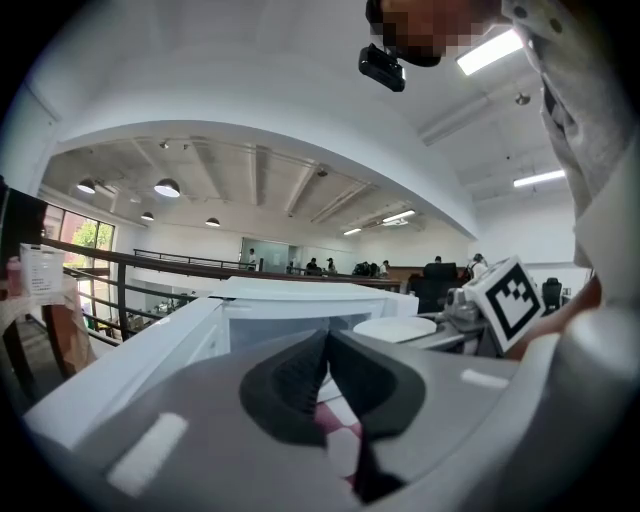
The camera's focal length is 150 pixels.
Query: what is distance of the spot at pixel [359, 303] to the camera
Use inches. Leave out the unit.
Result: 11.7
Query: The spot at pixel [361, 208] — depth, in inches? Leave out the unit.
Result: 206.7
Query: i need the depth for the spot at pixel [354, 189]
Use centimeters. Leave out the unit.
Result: 419.9
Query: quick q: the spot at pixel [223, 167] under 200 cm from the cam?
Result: nope
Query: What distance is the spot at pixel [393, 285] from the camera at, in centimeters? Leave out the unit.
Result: 152.1
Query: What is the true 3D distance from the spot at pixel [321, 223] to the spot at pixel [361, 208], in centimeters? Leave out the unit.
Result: 179.5
